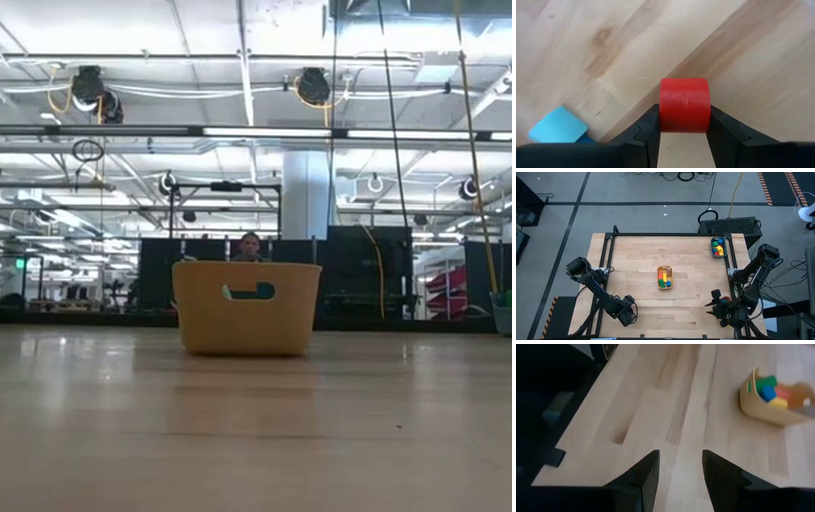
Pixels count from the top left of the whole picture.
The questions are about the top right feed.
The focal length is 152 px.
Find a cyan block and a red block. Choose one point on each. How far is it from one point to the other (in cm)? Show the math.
Cyan block: at (558, 130), depth ≈ 11.4 cm
Red block: at (684, 105), depth ≈ 9.1 cm
Offset in the image plane ≈ 9.6 cm
Depth offset = 11.4 - 9.1 = 2.3 cm
Straight-line distance = sqrt(offset in the image plane^2 + depth offset^2) = sqrt(9.6^2 + 2.3^2) = 9.9 cm
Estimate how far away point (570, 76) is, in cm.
11.6
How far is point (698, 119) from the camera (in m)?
0.091
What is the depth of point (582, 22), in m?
0.104
